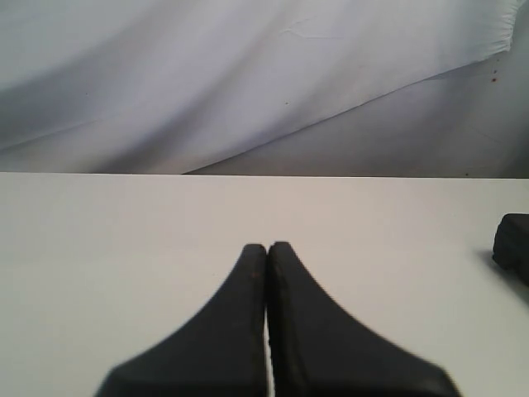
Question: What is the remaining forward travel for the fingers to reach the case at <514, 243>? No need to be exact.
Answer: 30 cm

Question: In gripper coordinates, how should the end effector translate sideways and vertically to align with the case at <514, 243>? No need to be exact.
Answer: right 28 cm, then down 15 cm

